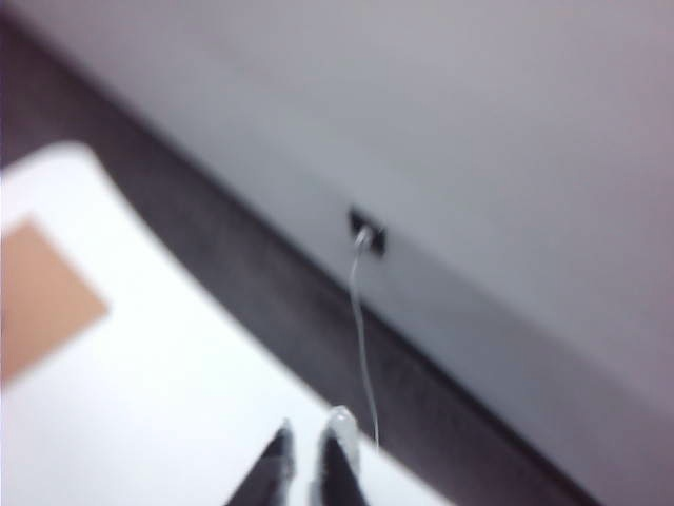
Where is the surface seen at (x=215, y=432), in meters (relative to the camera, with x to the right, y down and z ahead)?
(-0.104, 0.147, 0.391)

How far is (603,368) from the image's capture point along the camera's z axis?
643mm

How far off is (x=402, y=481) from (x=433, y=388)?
2.653 feet

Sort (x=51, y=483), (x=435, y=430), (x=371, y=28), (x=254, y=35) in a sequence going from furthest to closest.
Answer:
(x=435, y=430) → (x=254, y=35) → (x=371, y=28) → (x=51, y=483)

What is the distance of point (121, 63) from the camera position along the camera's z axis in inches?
55.32

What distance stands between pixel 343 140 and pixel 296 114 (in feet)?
0.395

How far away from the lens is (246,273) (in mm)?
1353

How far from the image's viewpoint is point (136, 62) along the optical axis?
130.3 cm

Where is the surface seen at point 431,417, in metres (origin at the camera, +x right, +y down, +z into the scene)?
(0.201, 0.379, 1.094)

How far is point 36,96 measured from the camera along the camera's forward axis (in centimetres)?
191.3

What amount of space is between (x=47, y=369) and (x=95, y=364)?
0.137 ft

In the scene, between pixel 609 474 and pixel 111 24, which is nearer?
pixel 609 474

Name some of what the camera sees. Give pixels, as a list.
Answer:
- thin white cable [358,317]

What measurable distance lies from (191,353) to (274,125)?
0.605 meters

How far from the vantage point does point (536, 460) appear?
1.005m

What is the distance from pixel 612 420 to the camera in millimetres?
702

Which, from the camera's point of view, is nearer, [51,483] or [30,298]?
[51,483]

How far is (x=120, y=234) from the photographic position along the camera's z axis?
0.532 m
